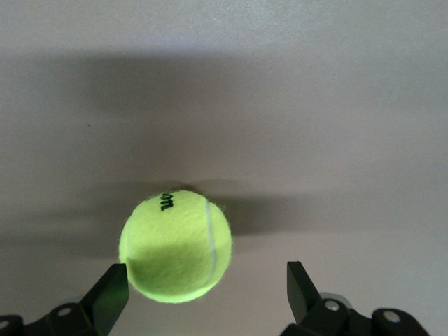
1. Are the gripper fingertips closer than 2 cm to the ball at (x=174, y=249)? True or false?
False.
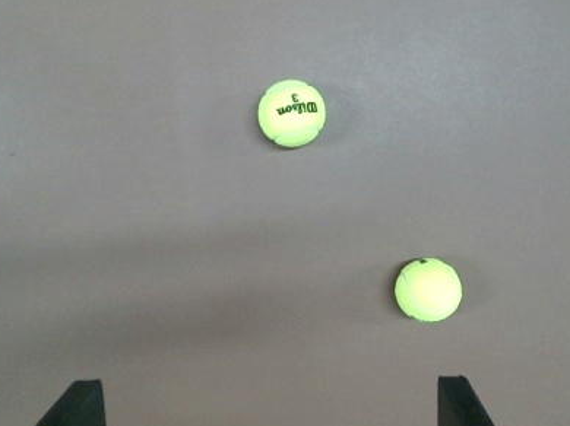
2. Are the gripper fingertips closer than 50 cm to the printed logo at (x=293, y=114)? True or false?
True.
